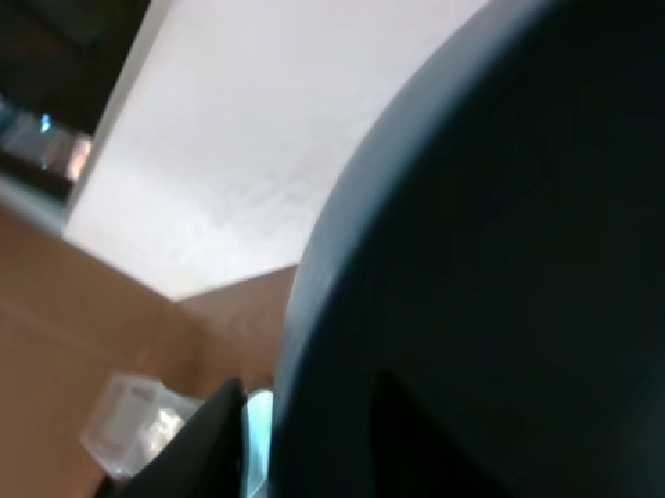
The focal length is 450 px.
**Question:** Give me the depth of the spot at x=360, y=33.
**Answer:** 35.9 centimetres

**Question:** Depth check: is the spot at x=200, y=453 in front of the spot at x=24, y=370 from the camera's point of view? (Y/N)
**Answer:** Y

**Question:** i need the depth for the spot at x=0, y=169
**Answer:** 109.0 centimetres

